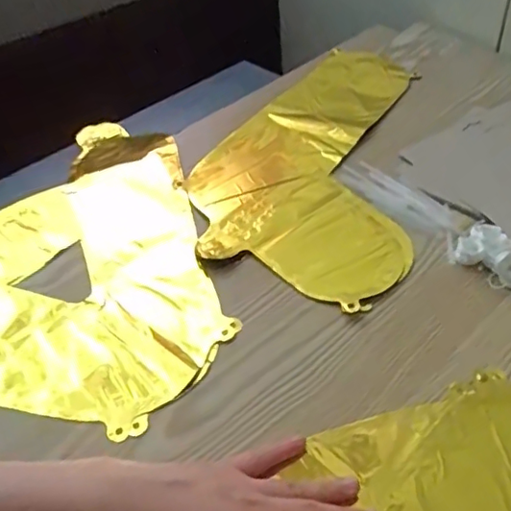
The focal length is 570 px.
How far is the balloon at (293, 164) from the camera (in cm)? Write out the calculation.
Edges: (346, 51), (348, 313)
Physical size ≈ 28.0 cm
Size in the image = √((348 − 346)² + (313 − 51)²) = 262 px
Depth = focal length × physical size / size in the image = 570 × 28.0 / 262 = 60.9 cm
